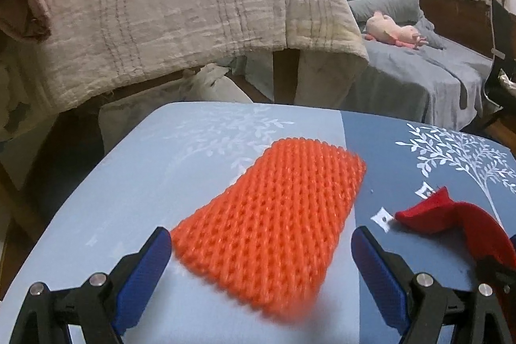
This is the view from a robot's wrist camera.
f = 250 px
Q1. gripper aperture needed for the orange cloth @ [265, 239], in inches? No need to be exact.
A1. About 4 in.

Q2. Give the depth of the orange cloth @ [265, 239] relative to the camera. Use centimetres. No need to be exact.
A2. About 15 cm.

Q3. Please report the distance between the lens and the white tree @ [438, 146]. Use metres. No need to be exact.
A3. About 0.25 m.

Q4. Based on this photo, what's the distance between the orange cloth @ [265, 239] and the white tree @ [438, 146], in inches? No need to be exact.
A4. About 10 in.

